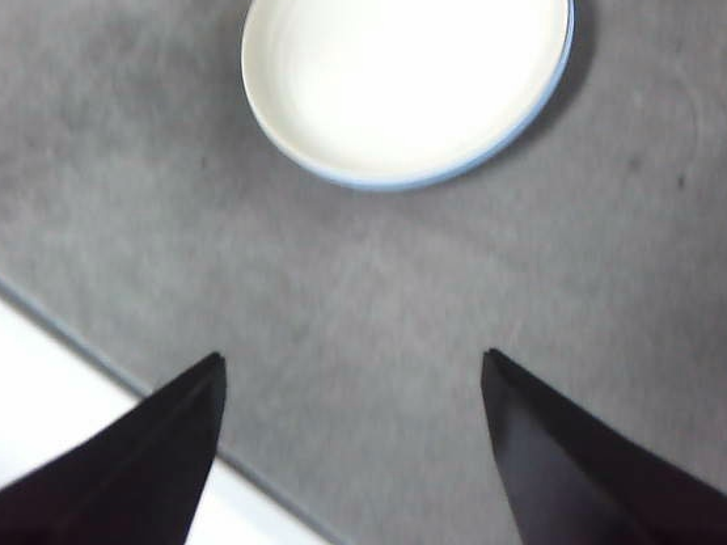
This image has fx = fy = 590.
1. Which half of the photo should I crop off to keep the part of the blue plate at <548, 94>, left or right? Return JSON.
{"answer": "left"}
2. Which half of the photo could be discarded by mistake without losing the part of the blue plate at <548, 94>, right or left? Return JSON.
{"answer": "left"}
